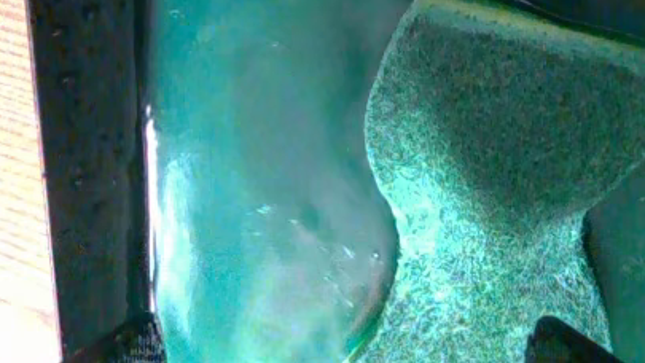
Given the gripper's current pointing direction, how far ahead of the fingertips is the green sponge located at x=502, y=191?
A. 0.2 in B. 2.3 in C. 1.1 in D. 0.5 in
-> C
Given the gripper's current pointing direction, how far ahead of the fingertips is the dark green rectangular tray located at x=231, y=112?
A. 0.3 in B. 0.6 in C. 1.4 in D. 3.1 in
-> D
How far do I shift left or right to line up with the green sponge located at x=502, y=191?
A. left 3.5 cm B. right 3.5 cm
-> B
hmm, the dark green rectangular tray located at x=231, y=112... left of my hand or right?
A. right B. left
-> B
